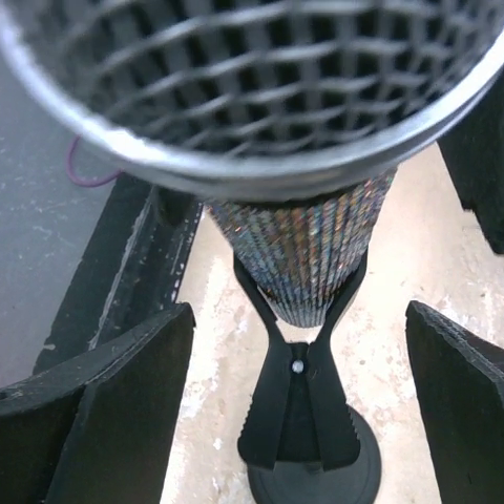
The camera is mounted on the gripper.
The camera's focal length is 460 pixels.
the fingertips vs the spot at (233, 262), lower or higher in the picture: lower
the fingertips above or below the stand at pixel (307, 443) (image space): above
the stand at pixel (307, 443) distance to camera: 5.3 in
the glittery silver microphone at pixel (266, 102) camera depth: 2.6 in
